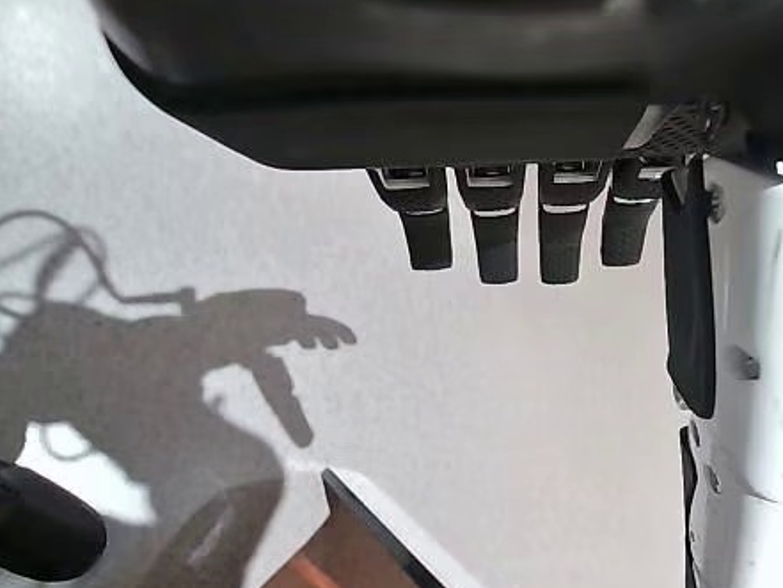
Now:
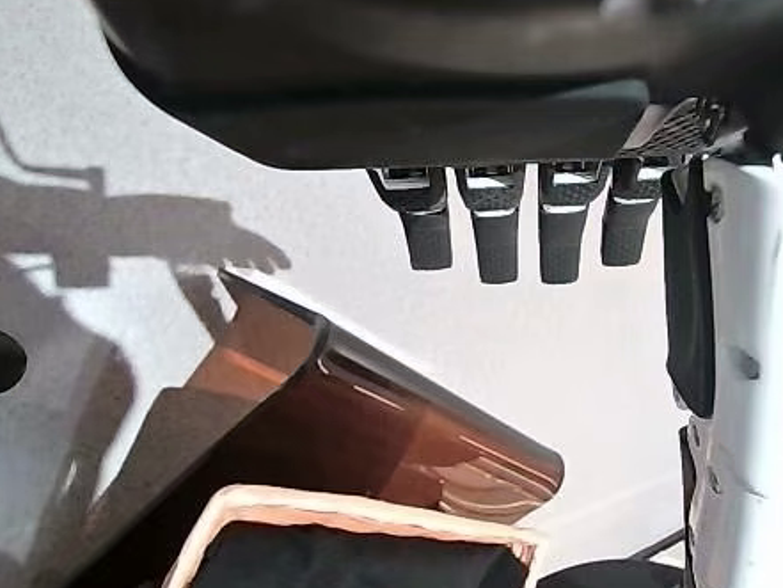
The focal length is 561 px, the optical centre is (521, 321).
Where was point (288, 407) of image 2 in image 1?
out of view
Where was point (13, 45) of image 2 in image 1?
[211, 236]
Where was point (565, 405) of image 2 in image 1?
out of view
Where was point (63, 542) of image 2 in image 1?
out of view
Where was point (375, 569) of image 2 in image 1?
out of view
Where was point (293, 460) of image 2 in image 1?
out of view
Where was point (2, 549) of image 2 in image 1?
out of view
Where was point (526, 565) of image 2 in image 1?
out of view
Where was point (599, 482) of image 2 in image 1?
out of view
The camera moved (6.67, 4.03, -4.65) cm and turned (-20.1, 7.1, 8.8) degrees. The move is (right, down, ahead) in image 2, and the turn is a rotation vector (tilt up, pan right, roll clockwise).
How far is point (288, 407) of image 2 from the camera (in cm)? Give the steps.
Match in image 1: out of view, so can't triangulate
Depth by eye ≈ 35.6 cm
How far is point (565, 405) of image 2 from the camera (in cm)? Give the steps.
Match in image 1: out of view, so can't triangulate
Depth by eye ≈ 101.9 cm
